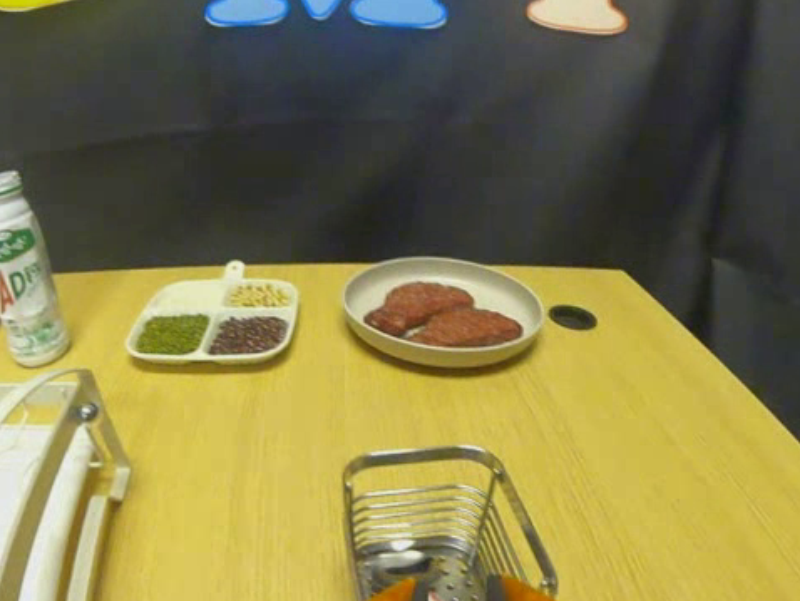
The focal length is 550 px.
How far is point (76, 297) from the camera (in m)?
0.507
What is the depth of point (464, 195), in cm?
78.8
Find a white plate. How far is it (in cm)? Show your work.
Position in the image: (499, 295)
Edge pixels: (347, 311), (541, 311)
Apparent size = 541 - 347 = 194 px
Physical size ≈ 18.7 cm
Distance from the camera = focal length × physical size / apparent size = 550 × 18.7 / 194 = 53.0 cm
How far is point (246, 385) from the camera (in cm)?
41.2
